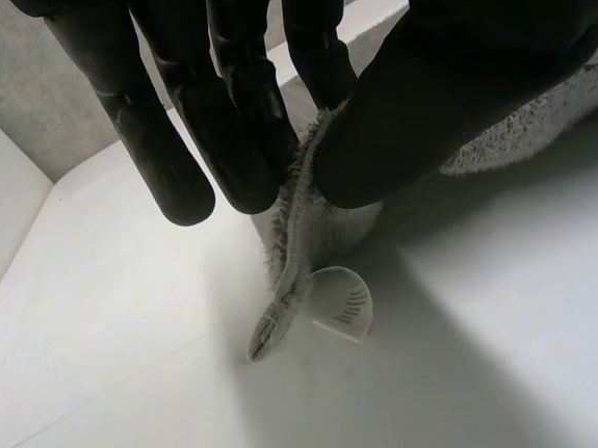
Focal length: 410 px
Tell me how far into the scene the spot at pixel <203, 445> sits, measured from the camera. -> about 0.165 meters
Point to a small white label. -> <343, 305>
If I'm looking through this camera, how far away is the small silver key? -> can't see any small silver key
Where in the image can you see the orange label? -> no orange label visible
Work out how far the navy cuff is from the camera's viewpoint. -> not in the image
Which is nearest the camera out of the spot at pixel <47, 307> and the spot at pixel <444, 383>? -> the spot at pixel <444, 383>
